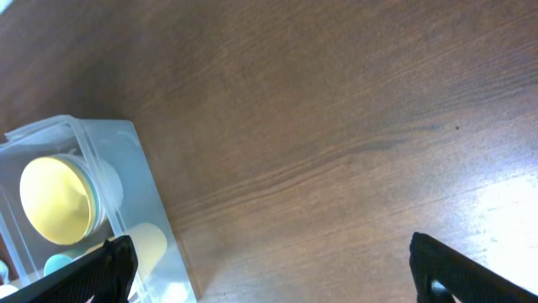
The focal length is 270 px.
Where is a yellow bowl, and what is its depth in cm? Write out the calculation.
Location: (56, 194)
Opposite edges: (44, 157), (71, 243)
Span in pixels = √((71 - 44)² + (243 - 157)²) = 90 px
True span ≈ 11.8 cm
Distance from the camera = focal length × true span / span in pixels = 270 × 11.8 / 90 = 35.4 cm
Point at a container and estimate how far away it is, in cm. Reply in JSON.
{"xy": [97, 142], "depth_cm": 30.9}
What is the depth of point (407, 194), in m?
0.300
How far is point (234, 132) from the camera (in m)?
0.345
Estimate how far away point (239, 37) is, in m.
0.323
